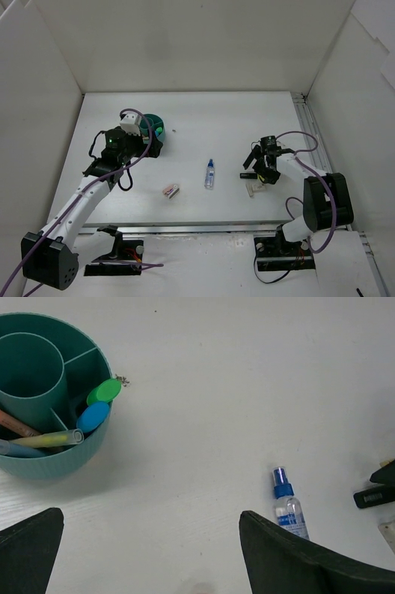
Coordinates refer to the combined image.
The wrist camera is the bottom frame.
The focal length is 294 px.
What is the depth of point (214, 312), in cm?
45.7
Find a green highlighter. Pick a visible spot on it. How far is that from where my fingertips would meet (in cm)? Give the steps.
Where the fingertips would meet: at (149, 514), depth: about 14.9 cm
Green highlighter: at (104, 391), depth: about 25.5 cm
Ahead = object depth - fingertip depth = 25.5 - 14.9 = 10.6 cm
Right of the fingertips: about -4.3 cm
Down from the fingertips: about -9.5 cm
Straight-line distance = sqrt(ahead^2 + right^2 + down^2) = sqrt(10.6^2 + (-4.3)^2 + (-9.5)^2) = 14.9 cm
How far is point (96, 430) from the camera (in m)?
0.260
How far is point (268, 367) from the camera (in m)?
0.453
